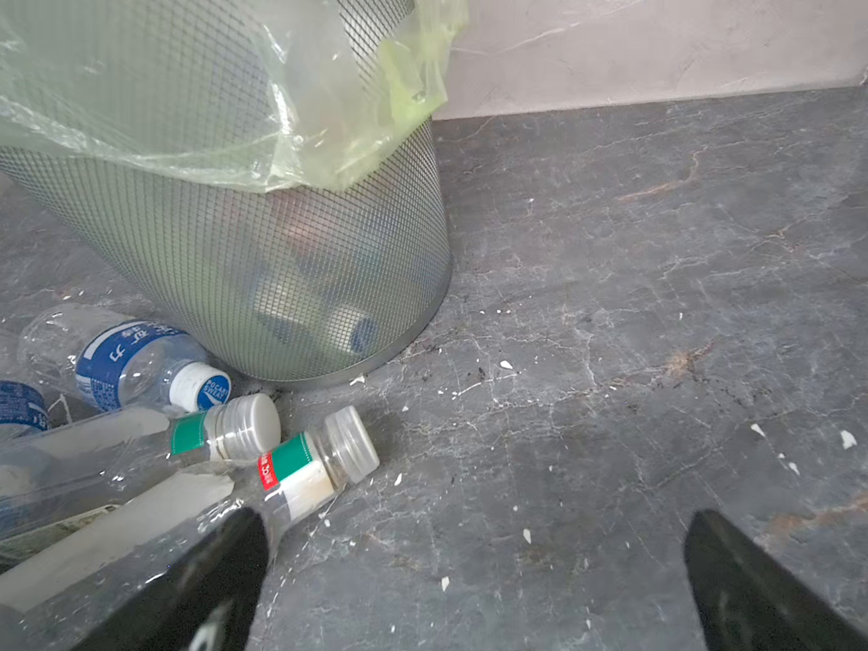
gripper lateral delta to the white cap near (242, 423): 14.0 centimetres to the left
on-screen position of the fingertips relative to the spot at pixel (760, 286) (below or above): below
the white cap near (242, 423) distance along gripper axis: 13.7 centimetres
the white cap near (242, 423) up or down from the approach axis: down
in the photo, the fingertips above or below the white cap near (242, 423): below
